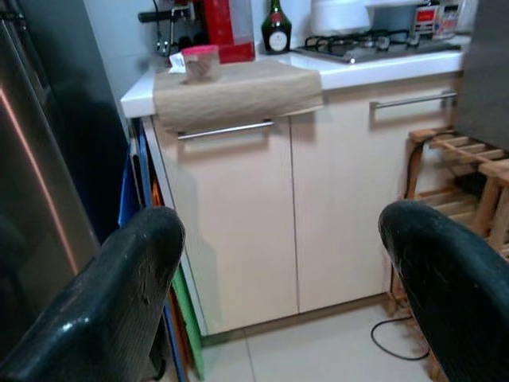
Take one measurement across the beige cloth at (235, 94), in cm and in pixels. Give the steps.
True size ~ 32.9 cm
Endpoints: (155, 104), (320, 84)
Size in pixels = sqrt((320 - 155)**2 + (104 - 84)**2) = 166 px
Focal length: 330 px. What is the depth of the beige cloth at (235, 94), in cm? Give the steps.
Distance = focal length * true size / size in pixels = 330 * 32.9 / 166 = 65.4 cm
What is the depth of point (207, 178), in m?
0.720
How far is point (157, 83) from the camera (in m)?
0.707
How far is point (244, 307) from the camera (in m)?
0.922
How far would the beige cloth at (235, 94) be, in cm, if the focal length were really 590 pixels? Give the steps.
Distance = focal length * true size / size in pixels = 590 * 32.9 / 166 = 116.9 cm
